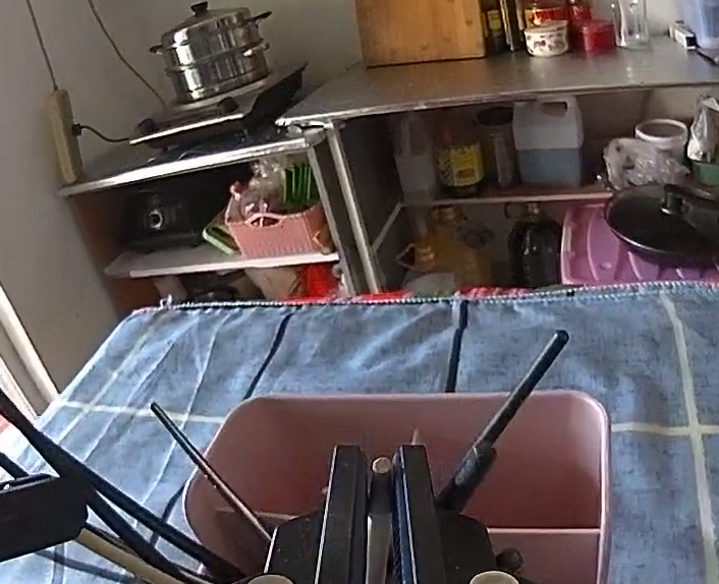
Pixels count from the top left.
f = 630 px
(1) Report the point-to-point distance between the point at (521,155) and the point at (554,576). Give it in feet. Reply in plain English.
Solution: roughly 4.4 feet
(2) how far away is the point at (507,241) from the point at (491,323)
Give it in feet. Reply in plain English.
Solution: Around 3.9 feet, point to point.
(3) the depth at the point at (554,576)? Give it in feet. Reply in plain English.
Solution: About 0.6 feet.
